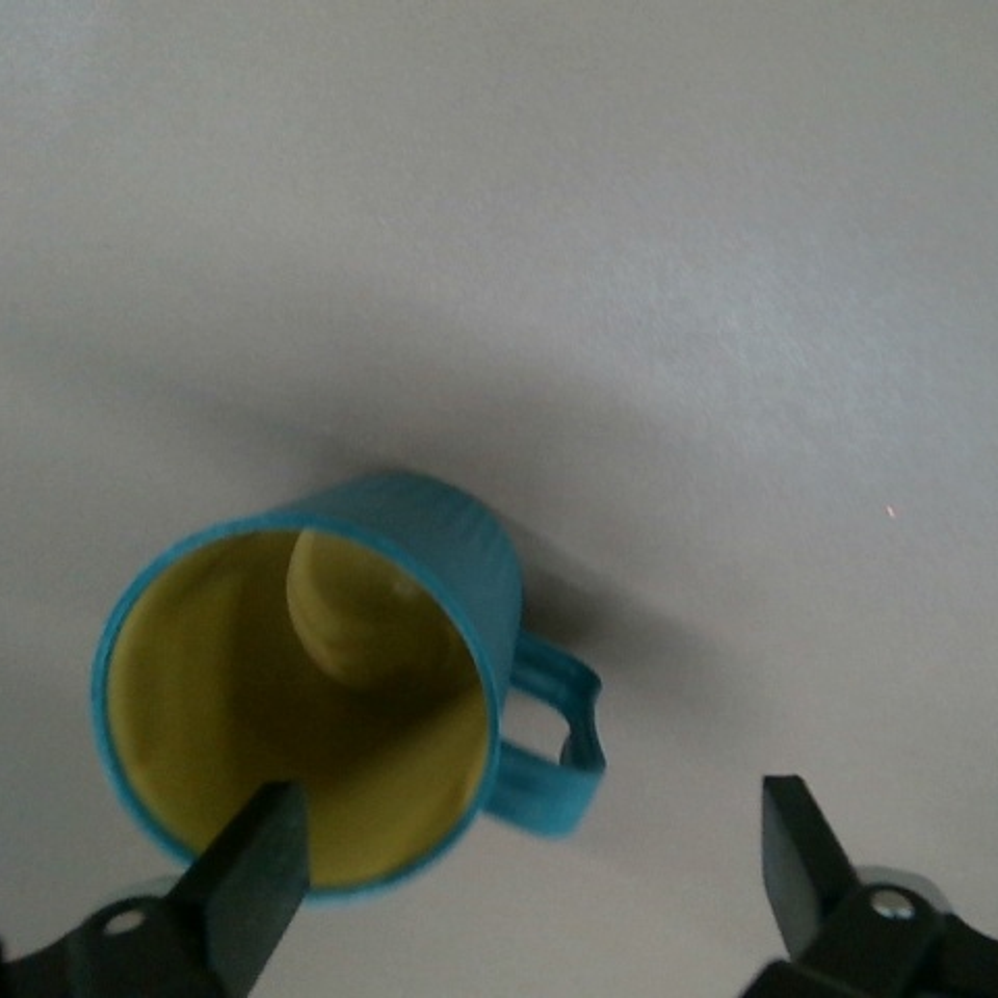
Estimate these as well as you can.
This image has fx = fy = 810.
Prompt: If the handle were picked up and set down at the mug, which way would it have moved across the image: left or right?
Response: Left.

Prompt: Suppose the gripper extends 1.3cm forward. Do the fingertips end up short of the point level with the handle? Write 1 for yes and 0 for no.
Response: 1

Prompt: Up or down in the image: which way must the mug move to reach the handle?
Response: Down.

